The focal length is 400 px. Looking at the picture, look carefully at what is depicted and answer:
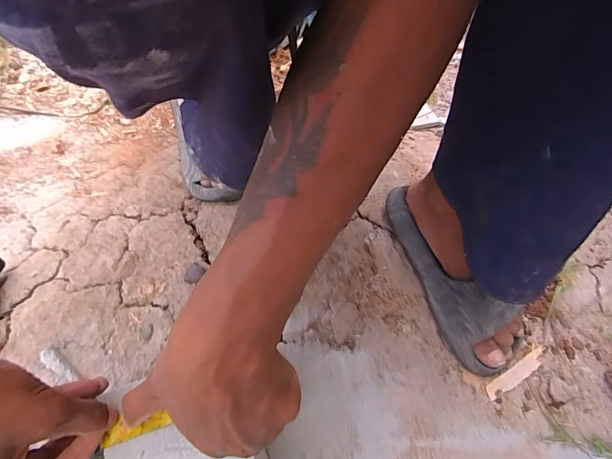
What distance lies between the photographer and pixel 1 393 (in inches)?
8.75

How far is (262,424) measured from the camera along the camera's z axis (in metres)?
0.24

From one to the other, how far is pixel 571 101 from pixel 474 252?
15.4cm

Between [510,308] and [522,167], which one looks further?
[510,308]

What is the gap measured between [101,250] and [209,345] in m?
0.35

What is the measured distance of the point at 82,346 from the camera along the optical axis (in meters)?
0.43

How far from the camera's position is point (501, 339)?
454 millimetres

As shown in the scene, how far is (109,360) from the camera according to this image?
0.42 metres

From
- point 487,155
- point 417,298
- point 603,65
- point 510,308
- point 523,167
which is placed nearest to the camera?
point 603,65

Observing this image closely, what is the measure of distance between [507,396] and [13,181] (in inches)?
29.22

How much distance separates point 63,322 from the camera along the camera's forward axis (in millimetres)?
434

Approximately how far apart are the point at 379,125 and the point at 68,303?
1.374ft

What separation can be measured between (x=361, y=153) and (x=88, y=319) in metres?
0.39

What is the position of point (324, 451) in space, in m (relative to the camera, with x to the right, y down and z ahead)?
(0.018, 0.225, 0.402)

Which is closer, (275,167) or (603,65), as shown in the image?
(275,167)

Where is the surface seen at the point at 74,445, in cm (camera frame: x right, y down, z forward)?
(-16.3, 15.2, 27.9)

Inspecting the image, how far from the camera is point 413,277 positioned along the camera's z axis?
0.50m

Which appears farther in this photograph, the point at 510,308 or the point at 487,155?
the point at 510,308

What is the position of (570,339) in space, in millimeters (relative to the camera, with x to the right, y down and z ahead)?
(334, 139, 500)

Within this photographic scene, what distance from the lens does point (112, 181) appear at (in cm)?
58.6

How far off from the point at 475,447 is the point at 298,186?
398mm

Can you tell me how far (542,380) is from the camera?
476mm

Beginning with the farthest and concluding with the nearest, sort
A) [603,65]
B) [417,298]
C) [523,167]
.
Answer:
[417,298]
[523,167]
[603,65]
